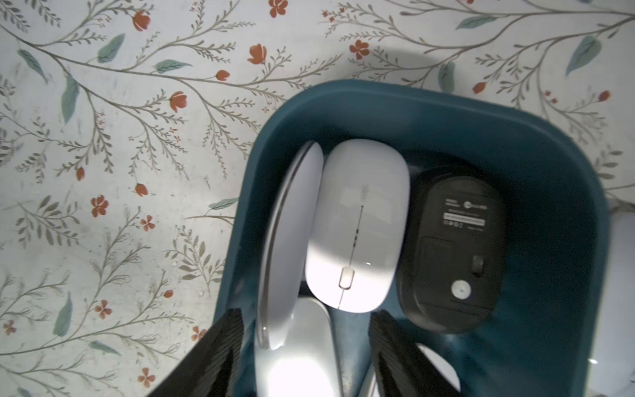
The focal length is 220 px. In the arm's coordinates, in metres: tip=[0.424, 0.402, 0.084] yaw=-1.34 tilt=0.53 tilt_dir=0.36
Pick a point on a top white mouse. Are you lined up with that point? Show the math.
Top white mouse: pixel (356, 240)
Going straight down, the gripper lands at: (316, 284)
Error right in the image ≈ 0.024 m
Error up in the image ≈ 0.028 m
Image right, in the arm's axes = (cos(yaw), sin(yaw)) = (cos(-1.34), sin(-1.34)) = (0.229, -0.973)
Image up, in the arm's axes = (-sin(yaw), cos(yaw)) = (0.973, 0.229)
Move = error right × image right + error up × image up = 0.024 × (0.229, -0.973) + 0.028 × (0.973, 0.229) = (0.033, -0.017) m
New position = tip + move = (0.424, 0.402) + (0.033, -0.017) = (0.457, 0.385) m
Length of the move = √(0.033² + (-0.017)²) = 0.037 m
Lined up (within 0.02 m)? 0.037 ≥ 0.02, so no
